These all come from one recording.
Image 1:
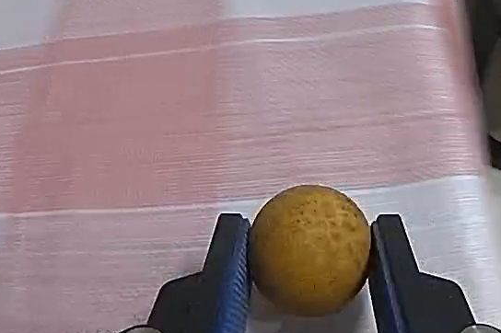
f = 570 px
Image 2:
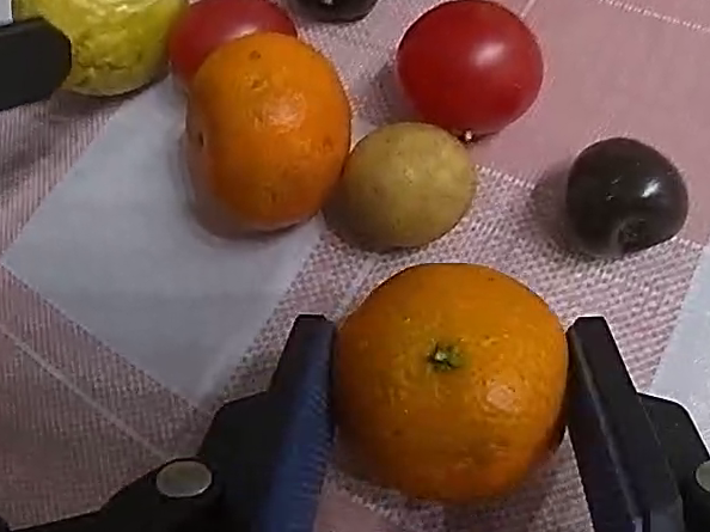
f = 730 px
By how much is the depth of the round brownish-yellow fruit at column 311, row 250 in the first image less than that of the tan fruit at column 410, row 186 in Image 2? 2.9 cm
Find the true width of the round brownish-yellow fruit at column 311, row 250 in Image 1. ~2.3 cm
